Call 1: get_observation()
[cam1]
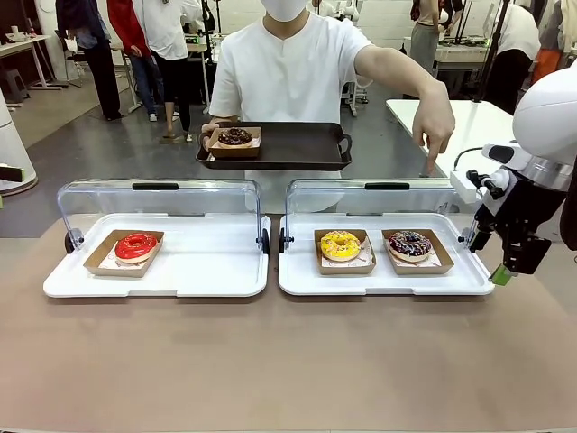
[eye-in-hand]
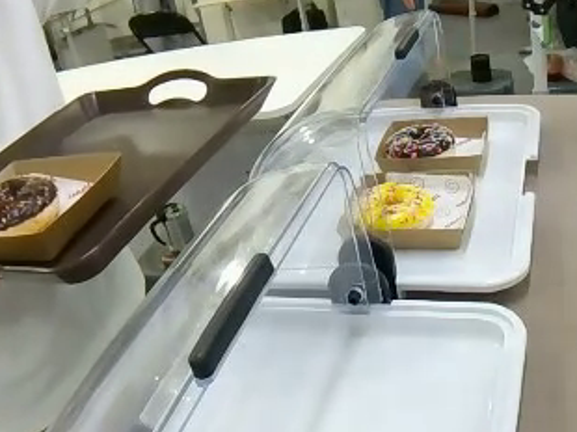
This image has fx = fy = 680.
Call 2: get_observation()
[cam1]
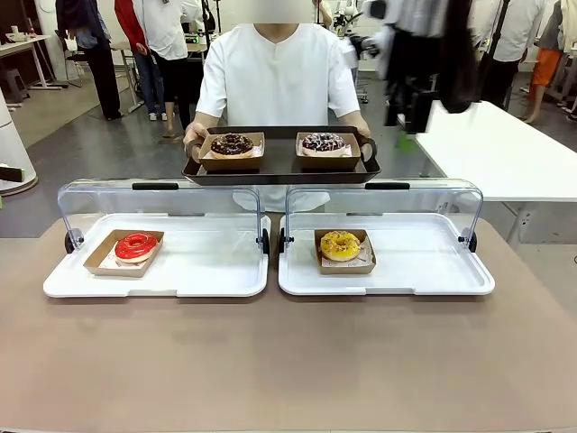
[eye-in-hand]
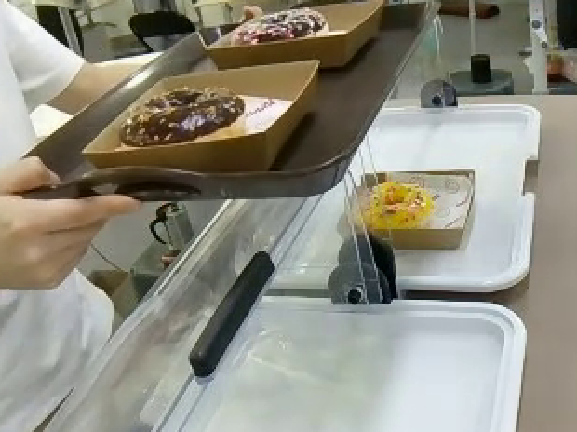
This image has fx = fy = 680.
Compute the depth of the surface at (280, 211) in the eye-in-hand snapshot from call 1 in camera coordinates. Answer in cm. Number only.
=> 46.3
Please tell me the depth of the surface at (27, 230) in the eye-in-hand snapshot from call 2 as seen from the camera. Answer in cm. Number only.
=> 41.7
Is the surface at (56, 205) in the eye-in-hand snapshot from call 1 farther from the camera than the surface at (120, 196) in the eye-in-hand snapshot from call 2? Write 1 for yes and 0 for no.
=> 1
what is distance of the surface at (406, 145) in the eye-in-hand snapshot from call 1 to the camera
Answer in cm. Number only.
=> 86.3
